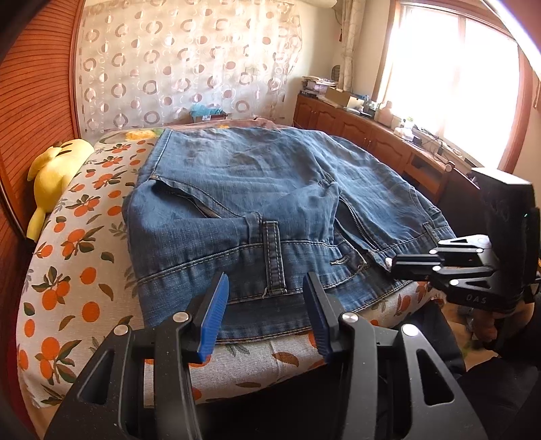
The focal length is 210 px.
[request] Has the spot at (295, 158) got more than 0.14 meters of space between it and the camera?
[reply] yes
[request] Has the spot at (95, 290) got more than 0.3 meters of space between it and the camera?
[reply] no
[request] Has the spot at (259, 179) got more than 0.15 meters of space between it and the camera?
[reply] yes
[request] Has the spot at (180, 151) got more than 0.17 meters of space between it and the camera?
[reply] yes
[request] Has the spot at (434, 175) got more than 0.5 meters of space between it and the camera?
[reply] yes
